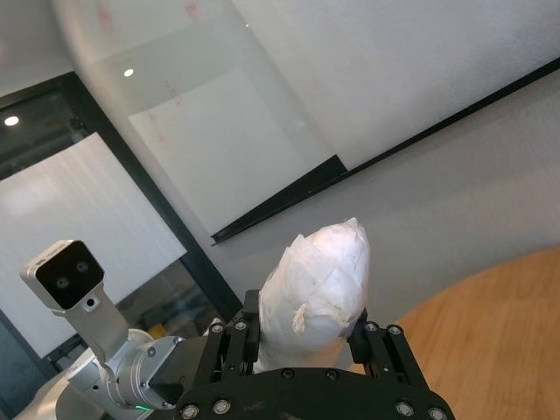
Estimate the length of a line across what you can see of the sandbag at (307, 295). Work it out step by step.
Physical size ~ 4.8 cm
Endpoints: (260, 292), (367, 299)
Apparent size = sqrt((367 - 260)**2 + (299 - 292)**2) = 107 px
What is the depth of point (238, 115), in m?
0.994
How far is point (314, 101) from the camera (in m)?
0.695
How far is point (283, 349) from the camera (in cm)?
14.7
